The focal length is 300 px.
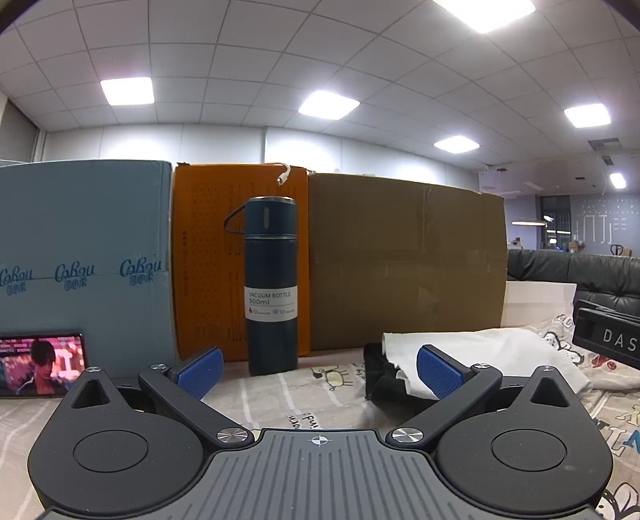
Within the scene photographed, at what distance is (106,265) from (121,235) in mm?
38

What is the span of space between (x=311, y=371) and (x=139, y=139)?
4076mm

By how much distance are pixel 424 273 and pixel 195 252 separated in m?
0.348

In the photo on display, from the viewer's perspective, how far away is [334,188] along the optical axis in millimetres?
425

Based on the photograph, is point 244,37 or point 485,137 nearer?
point 244,37

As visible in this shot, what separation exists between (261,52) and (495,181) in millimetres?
4401

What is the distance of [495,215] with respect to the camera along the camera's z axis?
0.492 m

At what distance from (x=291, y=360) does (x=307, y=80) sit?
3039 millimetres

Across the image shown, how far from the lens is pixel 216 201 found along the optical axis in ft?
1.189

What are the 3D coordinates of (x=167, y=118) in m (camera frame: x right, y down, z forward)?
(-2.045, -2.041, 3.081)

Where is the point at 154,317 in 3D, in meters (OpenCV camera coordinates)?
(-0.201, 0.048, 0.310)

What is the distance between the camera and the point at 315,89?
8.930 feet

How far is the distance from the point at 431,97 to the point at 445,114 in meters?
0.413

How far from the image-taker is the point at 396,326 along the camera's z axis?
1.538 ft

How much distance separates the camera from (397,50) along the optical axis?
196.7 centimetres

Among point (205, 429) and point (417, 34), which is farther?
point (417, 34)

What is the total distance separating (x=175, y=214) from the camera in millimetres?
352

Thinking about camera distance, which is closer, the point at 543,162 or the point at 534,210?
the point at 543,162

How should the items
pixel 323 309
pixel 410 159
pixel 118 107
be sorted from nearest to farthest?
pixel 323 309, pixel 118 107, pixel 410 159

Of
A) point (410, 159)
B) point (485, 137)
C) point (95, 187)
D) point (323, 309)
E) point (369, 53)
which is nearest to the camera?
point (95, 187)

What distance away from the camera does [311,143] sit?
380.1 cm

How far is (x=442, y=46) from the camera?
178.3 centimetres

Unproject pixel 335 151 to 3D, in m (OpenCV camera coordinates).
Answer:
(0.130, -1.731, 3.904)
